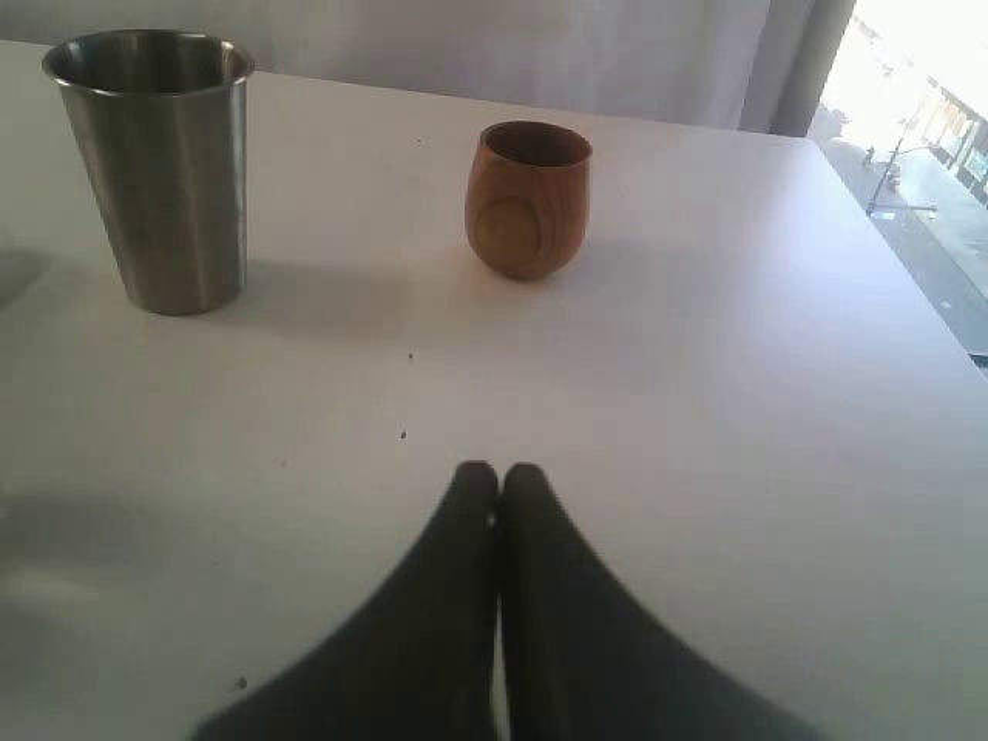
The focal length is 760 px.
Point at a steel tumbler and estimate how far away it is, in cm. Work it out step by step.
Pixel: (156, 172)
Edges: (148, 30), (148, 311)
Size in the image = 311 − 30 = 281 px
True size ≈ 13.6 cm
Distance = focal length × true size / size in the image = 760 × 13.6 / 281 = 36.8 cm
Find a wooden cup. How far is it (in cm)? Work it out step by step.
Pixel: (528, 199)
Edges: (516, 280), (539, 123)
Size in the image = √((539 − 516)² + (280 − 123)²) = 159 px
True size ≈ 9.5 cm
Distance = focal length × true size / size in the image = 760 × 9.5 / 159 = 45.4 cm
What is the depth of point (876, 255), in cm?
55.2
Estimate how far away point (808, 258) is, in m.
0.537
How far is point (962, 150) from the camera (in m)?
1.855
